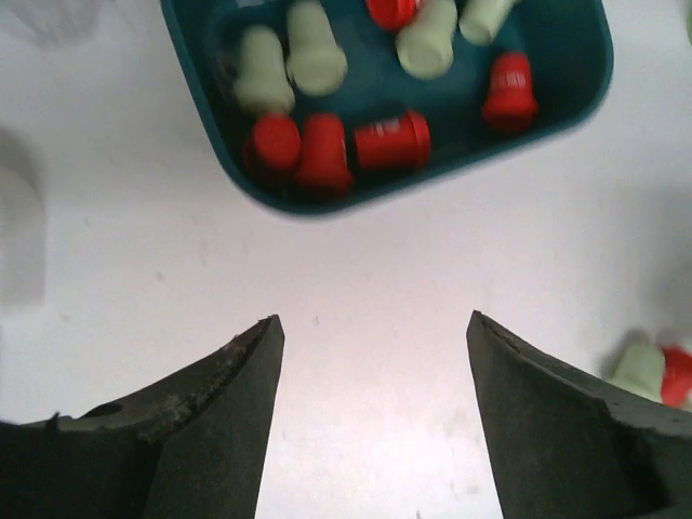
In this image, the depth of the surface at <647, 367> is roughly 31.0 centimetres.
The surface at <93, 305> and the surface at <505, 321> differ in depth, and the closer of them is the surface at <93, 305>.
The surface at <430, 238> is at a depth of 29.8 centimetres.
